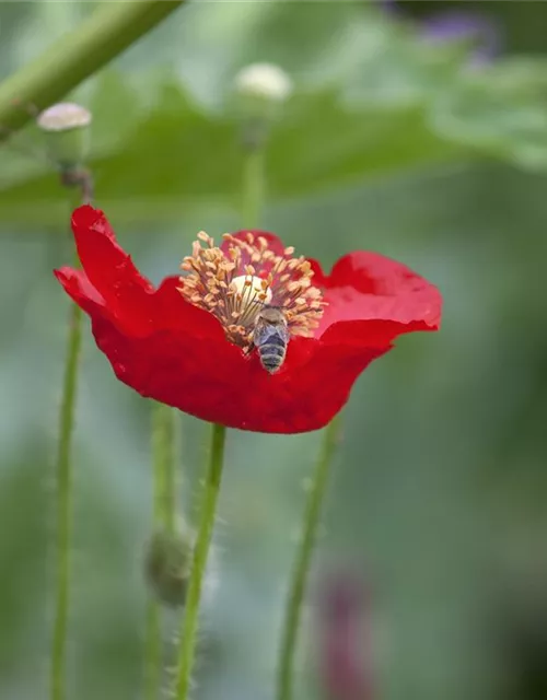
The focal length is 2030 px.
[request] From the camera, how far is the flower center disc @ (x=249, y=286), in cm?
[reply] 38.1 cm
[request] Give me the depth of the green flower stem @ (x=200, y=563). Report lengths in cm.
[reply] 35.0 cm
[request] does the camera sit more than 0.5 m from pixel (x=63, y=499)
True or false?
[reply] False
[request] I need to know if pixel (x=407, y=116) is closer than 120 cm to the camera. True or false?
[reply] True
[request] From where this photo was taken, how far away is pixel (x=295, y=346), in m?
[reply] 0.367 m
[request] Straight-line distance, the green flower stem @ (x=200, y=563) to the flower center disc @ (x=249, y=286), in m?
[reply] 0.058 m
